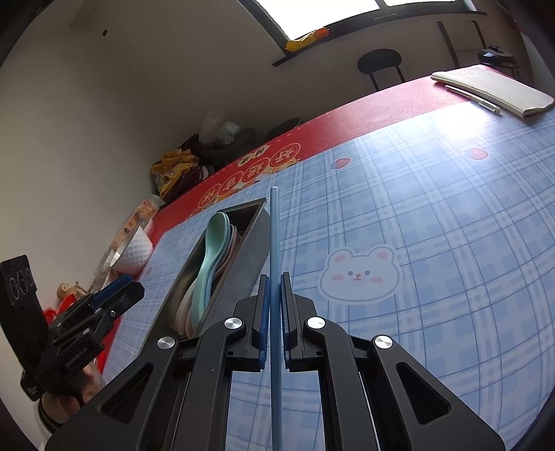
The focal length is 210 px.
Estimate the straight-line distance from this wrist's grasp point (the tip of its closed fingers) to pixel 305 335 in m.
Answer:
0.056

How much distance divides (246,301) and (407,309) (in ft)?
0.339

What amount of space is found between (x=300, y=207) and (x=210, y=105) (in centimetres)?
119.1

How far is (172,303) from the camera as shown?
0.221 meters

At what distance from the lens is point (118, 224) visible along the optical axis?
78.9 cm

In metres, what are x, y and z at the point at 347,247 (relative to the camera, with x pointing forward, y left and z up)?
(0.178, -0.064, -0.015)

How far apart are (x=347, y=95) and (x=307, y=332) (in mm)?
1230

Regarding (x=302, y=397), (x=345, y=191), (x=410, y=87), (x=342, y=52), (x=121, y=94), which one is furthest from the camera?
(x=121, y=94)

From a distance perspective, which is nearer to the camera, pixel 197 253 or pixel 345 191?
pixel 345 191

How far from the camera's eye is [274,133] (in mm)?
1080

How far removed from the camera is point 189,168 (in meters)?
0.895

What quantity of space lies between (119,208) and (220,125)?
2.172ft

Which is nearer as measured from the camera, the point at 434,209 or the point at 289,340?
the point at 289,340

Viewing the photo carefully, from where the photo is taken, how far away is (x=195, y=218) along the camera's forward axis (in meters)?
0.462

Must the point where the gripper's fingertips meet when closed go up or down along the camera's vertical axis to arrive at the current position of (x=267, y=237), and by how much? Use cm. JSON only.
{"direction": "up", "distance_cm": 2.9}

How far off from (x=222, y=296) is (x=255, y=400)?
94 mm

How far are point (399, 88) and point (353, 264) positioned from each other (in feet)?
1.418

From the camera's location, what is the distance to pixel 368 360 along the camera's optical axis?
6.1cm

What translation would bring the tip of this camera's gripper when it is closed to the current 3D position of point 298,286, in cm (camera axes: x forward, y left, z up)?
(5.4, -2.1, -1.2)

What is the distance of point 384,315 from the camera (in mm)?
121

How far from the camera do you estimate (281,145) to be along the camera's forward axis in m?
0.452

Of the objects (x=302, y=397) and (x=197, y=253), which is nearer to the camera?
(x=302, y=397)

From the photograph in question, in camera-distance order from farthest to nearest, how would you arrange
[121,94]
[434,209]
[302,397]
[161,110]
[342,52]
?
[161,110] → [121,94] → [342,52] → [434,209] → [302,397]

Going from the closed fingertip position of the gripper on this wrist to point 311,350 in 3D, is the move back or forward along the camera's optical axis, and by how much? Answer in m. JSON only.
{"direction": "back", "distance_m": 0.062}

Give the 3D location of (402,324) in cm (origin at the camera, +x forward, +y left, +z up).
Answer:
(11.0, -8.3, -6.0)

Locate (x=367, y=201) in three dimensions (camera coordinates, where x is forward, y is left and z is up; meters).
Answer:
(0.199, -0.094, 0.030)

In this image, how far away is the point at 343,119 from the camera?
1.205 feet
